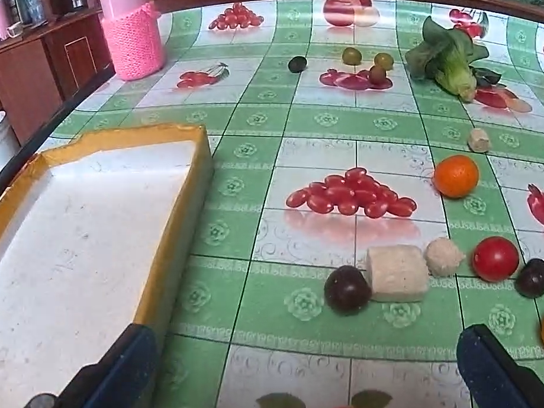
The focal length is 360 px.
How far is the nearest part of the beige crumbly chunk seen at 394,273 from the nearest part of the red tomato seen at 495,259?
Roughly 4.1cm
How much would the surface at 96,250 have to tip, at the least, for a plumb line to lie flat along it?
Roughly 89 degrees
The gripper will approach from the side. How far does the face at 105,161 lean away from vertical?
Roughly 8 degrees
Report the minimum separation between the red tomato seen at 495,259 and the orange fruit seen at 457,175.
Roughly 5.3cm
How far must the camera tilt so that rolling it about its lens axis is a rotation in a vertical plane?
Roughly 44 degrees
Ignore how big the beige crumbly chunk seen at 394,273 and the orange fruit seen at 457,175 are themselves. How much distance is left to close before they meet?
Roughly 7.9cm
